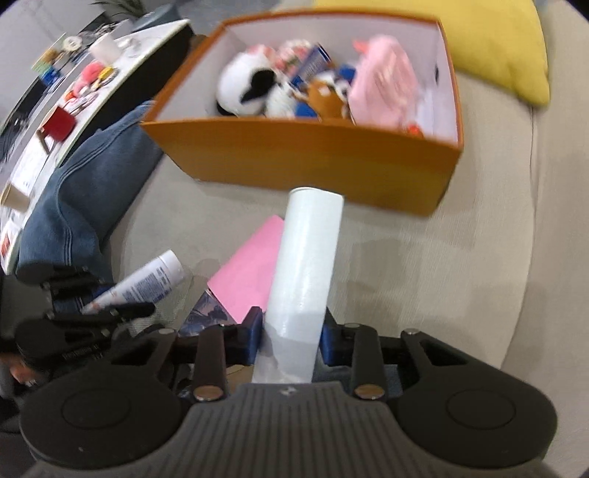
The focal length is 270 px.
(1) Less than 120 millimetres between the lens and the surface at (197,132)? Yes or no?
Solution: No
(2) Less than 400 millimetres between the lens and the surface at (359,109)? Yes or no?
Solution: Yes
(3) Less than 600 millimetres between the lens and the surface at (172,92)? Yes or no?
Solution: Yes
(4) Less than 20 millimetres between the lens and the surface at (123,452)? Yes or no?
Solution: No
(5) Less than 30 millimetres between the lens and the surface at (264,389)? Yes or no?
Solution: No
